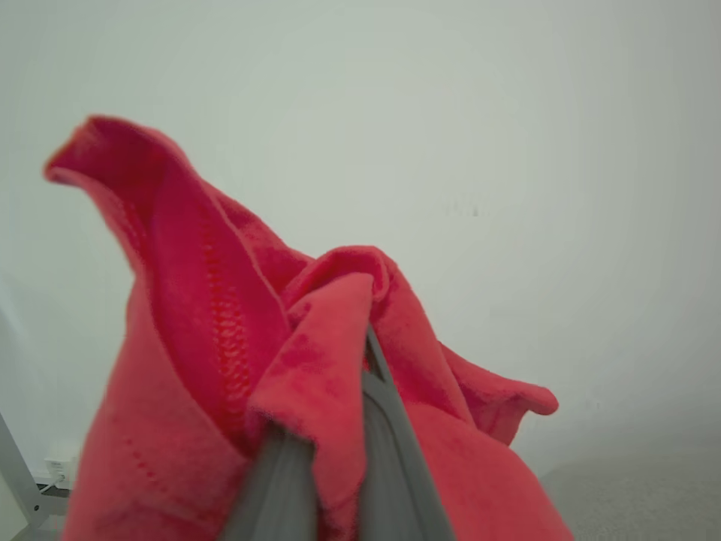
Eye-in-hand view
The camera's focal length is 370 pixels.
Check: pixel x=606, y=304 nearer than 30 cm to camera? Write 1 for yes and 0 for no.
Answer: 0
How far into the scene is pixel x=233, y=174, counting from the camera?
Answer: 63.8 cm.
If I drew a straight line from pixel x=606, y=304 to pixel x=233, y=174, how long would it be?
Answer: 63.0 cm.
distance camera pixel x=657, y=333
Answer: 53.7 cm.
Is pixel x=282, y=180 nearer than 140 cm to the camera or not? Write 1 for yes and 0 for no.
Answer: 1
